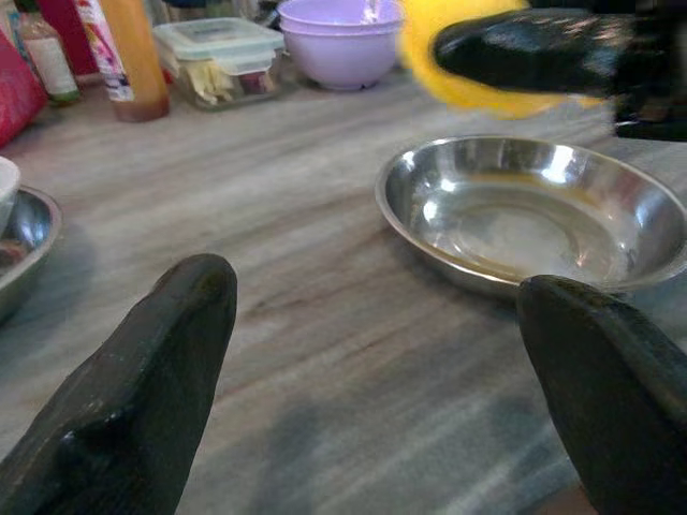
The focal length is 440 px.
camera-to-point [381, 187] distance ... 24.0 centimetres
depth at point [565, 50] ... 13.7 centimetres
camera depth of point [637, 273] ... 21.6 centimetres
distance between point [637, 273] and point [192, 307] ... 22.3 centimetres
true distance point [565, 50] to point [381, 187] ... 11.8 centimetres
